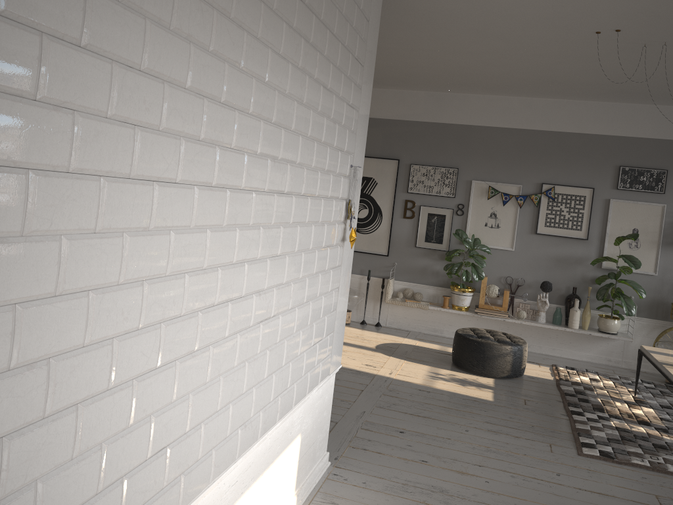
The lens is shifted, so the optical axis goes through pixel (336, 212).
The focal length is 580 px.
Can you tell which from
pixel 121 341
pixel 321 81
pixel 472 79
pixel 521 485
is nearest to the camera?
pixel 121 341

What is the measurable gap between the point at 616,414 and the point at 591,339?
199 cm

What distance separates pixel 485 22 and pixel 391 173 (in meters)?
3.16

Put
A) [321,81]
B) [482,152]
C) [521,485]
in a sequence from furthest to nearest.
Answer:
[482,152] > [521,485] > [321,81]

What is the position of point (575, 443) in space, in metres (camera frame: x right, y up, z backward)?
(1.72, -1.66, -4.18)

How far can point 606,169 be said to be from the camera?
6.70 m

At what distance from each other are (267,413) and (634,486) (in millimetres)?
2626

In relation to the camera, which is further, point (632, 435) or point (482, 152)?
point (482, 152)

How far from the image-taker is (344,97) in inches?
111

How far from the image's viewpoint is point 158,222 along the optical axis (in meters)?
1.42

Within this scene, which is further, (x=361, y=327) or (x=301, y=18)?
(x=361, y=327)

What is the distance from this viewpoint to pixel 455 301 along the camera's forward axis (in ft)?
22.6

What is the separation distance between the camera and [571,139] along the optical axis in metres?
6.81

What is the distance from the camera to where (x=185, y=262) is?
5.11 ft

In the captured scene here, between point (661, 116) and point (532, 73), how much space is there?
1.91 metres

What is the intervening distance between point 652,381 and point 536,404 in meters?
2.04

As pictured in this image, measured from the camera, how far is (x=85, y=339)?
122 cm

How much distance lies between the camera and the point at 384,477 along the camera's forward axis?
3339mm

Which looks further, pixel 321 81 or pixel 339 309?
pixel 339 309

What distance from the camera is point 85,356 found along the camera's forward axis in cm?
122

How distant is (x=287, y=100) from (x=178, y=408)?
3.64 ft

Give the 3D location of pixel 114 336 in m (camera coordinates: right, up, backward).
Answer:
(-0.50, -0.28, -1.32)

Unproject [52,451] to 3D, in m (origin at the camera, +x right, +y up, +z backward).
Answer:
(-0.56, -0.47, -1.15)
